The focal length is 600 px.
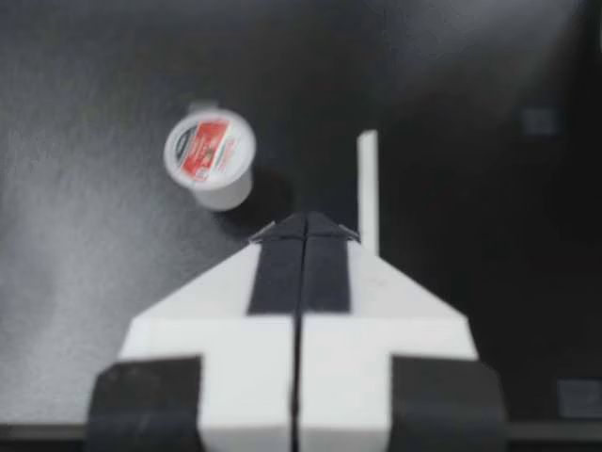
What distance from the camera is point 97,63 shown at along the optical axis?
40.5 centimetres

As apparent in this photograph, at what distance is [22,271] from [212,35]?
19.7 cm

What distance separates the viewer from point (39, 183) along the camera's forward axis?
374 millimetres

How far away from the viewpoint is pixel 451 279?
0.338 meters

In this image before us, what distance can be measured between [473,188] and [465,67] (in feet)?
0.290

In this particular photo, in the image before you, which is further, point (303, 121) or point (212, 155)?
point (303, 121)

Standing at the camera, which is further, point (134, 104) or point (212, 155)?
point (134, 104)

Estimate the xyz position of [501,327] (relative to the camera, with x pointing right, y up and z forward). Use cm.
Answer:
(11.1, -5.0, 32.6)

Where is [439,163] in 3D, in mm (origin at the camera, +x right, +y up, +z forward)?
(86, 43, 365)

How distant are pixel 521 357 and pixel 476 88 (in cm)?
17.2

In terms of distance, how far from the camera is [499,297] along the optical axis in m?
0.333

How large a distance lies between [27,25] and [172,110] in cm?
13.1

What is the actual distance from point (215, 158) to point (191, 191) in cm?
4.2

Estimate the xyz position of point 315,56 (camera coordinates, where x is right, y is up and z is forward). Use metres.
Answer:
(0.011, 0.118, 0.399)

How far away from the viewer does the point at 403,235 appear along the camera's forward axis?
0.349 meters

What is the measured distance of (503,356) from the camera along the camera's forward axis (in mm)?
320

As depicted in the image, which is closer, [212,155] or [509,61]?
[212,155]

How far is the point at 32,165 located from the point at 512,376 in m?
0.312

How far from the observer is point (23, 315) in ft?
1.124

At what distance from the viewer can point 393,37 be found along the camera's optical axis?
40.3 centimetres

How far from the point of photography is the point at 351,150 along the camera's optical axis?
37.2cm
